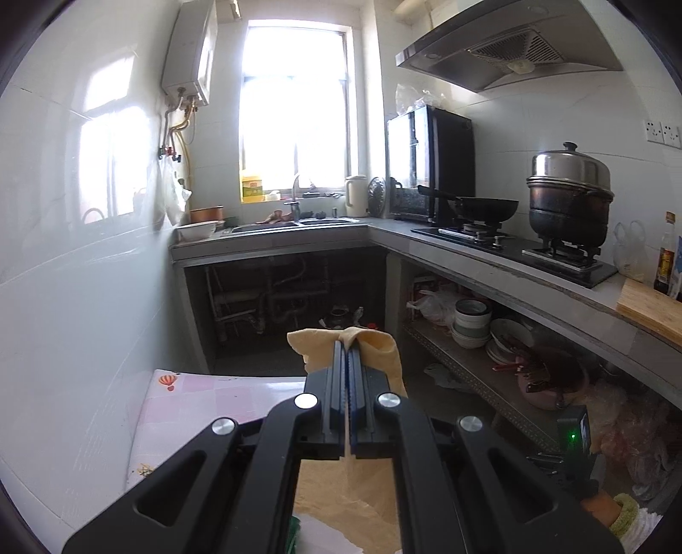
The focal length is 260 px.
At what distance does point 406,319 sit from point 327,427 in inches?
46.37

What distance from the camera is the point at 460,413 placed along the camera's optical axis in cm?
103.3

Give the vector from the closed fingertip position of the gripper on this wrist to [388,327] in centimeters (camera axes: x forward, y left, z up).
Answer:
(117.5, -24.3, -17.4)

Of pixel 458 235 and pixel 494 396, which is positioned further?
pixel 458 235

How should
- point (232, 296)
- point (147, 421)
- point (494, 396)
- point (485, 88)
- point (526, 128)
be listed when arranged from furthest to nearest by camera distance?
point (232, 296) > point (485, 88) > point (526, 128) > point (494, 396) > point (147, 421)

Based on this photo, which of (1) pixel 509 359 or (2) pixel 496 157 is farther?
(2) pixel 496 157

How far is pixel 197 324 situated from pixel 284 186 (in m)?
1.04

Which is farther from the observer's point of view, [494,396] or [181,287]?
[181,287]

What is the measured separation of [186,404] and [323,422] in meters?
0.65

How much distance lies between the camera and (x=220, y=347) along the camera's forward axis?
5.272 ft

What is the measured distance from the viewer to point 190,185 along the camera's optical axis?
4.485 feet

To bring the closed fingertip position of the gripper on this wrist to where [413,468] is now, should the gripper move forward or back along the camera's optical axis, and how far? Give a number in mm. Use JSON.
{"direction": "back", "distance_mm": 81}

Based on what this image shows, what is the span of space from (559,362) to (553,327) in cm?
26.1

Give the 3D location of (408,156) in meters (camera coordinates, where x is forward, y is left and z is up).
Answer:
(1.284, -0.372, 0.716)

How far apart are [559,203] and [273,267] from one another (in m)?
1.41

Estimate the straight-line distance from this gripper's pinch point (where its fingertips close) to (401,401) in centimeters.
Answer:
5.7

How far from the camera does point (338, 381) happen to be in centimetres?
9.0

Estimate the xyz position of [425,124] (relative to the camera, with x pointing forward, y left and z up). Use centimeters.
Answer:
(106.7, -41.6, 80.2)

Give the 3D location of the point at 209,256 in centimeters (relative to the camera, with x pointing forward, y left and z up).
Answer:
(107.4, 59.3, 13.5)

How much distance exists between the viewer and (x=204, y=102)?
91.7cm

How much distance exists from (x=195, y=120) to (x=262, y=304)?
4.367ft

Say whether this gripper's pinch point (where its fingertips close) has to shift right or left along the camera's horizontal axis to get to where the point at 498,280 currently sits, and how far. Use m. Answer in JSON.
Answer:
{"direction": "right", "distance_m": 0.390}

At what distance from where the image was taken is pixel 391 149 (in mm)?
1431

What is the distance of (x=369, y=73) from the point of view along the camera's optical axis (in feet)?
4.69

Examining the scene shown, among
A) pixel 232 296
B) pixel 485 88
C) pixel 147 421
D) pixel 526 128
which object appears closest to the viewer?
pixel 147 421

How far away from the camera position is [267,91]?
55.56 inches

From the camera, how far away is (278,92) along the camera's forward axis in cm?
143.8
